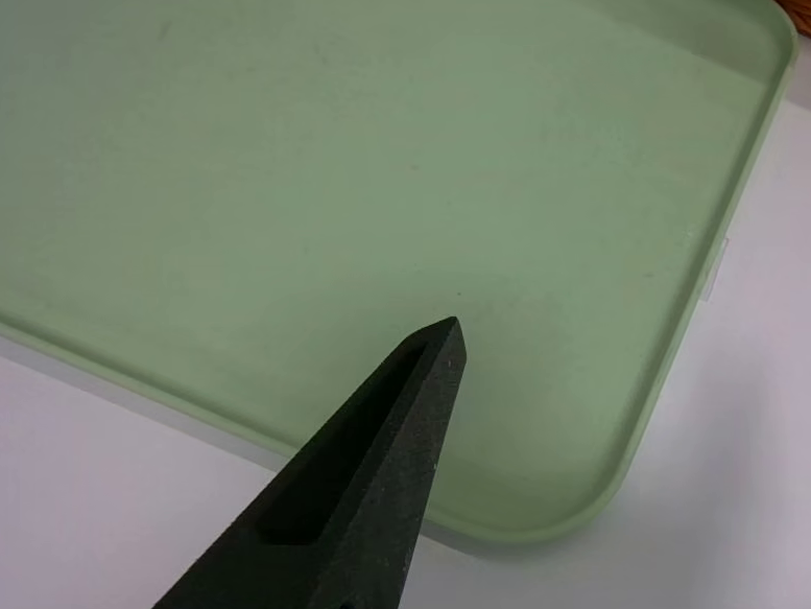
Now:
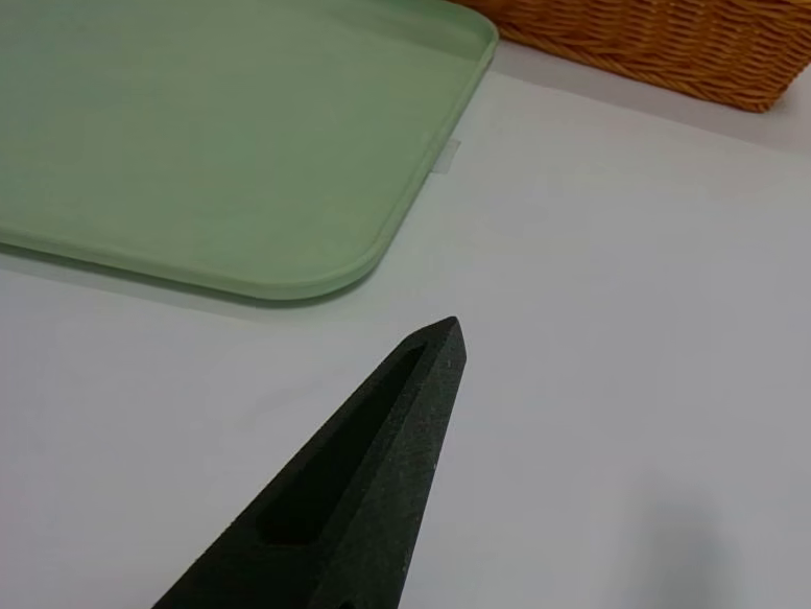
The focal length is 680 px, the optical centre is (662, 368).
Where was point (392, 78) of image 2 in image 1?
[660, 119]
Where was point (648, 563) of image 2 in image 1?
out of view
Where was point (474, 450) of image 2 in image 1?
out of view
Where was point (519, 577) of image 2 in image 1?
out of view
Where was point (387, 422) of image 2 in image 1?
on the gripper
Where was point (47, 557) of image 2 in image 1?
out of view
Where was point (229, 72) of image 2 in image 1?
[475, 114]
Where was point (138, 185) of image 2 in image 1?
[372, 318]
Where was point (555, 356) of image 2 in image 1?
out of view
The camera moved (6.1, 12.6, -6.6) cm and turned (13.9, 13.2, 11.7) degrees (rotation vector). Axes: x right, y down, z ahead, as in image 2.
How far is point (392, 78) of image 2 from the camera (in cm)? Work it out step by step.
Same point in image 1: (660, 119)
Lens distortion: small
Without the rotation = (660, 119) rotated by (-13.9, -13.2, -11.7) degrees = (472, 310)
Parallax in y = 310 - 78 = 232 px
Pixels from centre = 310 - 368 = -58 px
Depth = (focal length * move down - pixels from centre * move ahead) / parallax = (680 * 12.6 - (-58) * (-6.6)) / 232 = (8568 - 382.8) / 232 = 8185.2 / 232 = 35.3 cm
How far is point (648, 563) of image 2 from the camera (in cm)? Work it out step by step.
Same point in image 1: out of view, so can't triangulate
Depth ~ 20.5 cm
